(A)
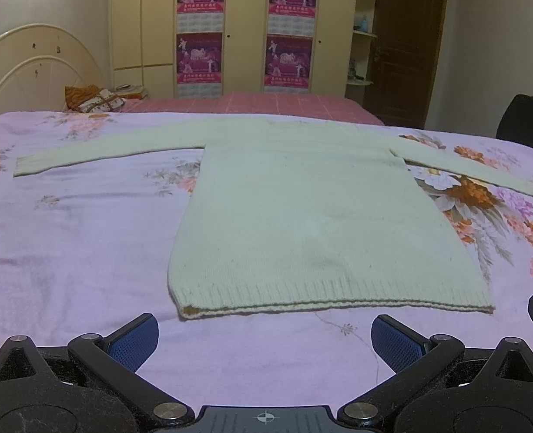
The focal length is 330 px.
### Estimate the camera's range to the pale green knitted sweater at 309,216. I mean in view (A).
41.3 centimetres

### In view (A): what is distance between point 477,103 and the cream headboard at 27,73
341.4 centimetres

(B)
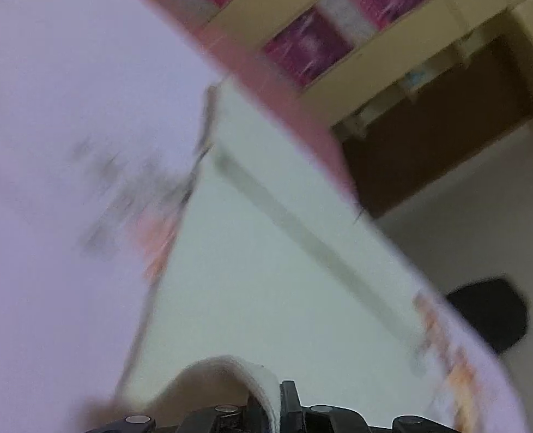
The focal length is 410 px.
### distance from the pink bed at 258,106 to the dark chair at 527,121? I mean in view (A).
195.1 centimetres

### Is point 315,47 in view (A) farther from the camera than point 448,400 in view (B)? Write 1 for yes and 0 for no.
1

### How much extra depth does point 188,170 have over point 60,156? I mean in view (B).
8.5 centimetres

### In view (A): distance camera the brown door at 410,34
270.0 centimetres

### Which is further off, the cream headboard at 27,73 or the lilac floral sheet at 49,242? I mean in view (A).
the cream headboard

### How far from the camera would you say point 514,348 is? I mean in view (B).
207.5 centimetres

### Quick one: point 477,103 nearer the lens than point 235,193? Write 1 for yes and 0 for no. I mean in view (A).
0

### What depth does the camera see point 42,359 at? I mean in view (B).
11.9 centimetres

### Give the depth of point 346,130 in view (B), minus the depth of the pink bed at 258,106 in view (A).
121.2 centimetres

